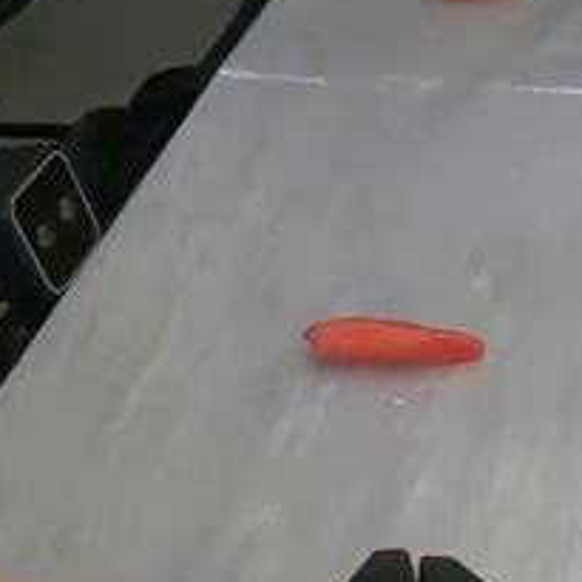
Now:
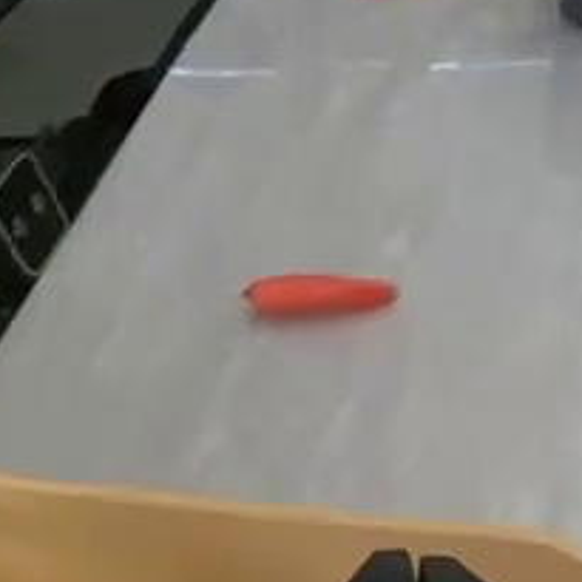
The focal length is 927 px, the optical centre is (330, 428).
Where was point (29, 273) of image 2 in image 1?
[52, 290]
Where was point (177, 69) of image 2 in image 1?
[226, 70]
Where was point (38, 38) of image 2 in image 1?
[63, 25]
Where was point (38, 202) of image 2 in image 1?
[67, 208]
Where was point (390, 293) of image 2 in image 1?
[476, 349]
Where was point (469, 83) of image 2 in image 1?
[557, 109]
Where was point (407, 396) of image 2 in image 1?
[494, 473]
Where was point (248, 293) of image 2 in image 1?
[309, 335]
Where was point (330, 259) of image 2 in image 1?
[402, 300]
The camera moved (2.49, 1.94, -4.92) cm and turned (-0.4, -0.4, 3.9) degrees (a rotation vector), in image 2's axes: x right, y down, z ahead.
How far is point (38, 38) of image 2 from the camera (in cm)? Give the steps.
Match in image 1: (63, 25)
Lens distortion: small
With the camera's turn undone = (63, 25) rotated by (0.4, 0.4, -3.9) degrees = (42, 37)
Disparity in x = 42 - 38 = 4 px, too small to triangulate
Depth ≈ 266.7 cm
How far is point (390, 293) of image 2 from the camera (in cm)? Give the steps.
Match in image 1: (476, 349)
Lens distortion: small
With the camera's turn undone = (476, 349) rotated by (0.4, 0.4, -3.9) degrees = (477, 332)
Disparity in x = 477 - 390 = 87 px
Pixels from centre = 477 - 330 = 147 px
Depth = (focal length × move right - pixels from centre × move ahead) / disparity = (927 × 2.49 - 147 × (-4.92)) / 87 = (2308.23 - (-723.24)) / 87 = 3031.47 / 87 = 34.8 cm
